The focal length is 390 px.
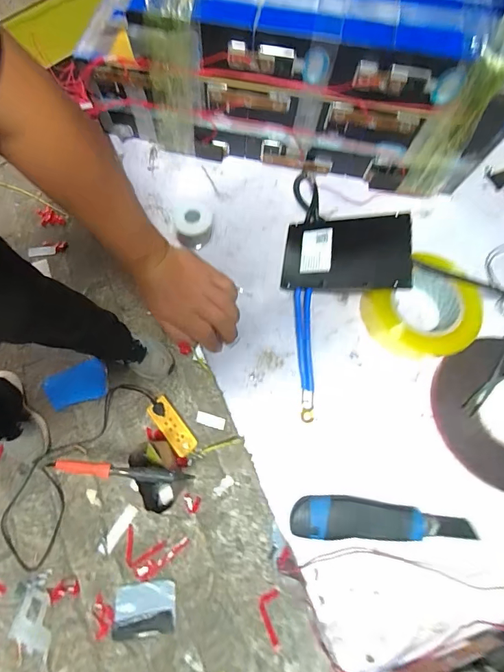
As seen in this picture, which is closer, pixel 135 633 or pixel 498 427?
pixel 498 427

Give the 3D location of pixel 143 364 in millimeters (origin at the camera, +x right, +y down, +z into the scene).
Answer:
(-322, 60, 1165)

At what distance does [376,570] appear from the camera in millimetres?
489

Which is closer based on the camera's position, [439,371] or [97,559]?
[439,371]

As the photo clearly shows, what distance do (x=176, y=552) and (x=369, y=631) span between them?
30.93 inches

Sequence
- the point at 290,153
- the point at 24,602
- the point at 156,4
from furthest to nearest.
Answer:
1. the point at 24,602
2. the point at 290,153
3. the point at 156,4

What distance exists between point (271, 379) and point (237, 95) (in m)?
0.370

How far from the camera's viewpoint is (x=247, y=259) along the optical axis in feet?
1.808

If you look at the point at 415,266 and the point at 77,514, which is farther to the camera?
the point at 77,514

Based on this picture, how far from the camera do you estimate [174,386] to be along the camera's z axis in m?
1.226

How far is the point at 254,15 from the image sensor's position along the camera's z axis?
0.375 metres

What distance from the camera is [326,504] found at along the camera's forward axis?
493mm

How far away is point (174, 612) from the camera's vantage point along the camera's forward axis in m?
1.135

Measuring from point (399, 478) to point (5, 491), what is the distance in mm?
1095

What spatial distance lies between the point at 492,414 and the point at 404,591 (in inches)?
8.36

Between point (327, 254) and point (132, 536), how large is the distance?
987 mm

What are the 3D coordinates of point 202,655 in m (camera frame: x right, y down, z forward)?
(-0.132, 0.726, 1.128)

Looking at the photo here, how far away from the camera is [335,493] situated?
0.499m

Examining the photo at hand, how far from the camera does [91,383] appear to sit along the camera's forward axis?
122.0cm

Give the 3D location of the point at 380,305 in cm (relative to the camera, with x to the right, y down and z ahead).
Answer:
(15.7, -4.8, 50.2)

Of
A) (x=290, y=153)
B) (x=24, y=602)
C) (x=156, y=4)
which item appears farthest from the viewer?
(x=24, y=602)

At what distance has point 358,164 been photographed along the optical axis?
1.820 ft

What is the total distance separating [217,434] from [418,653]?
2.557 ft
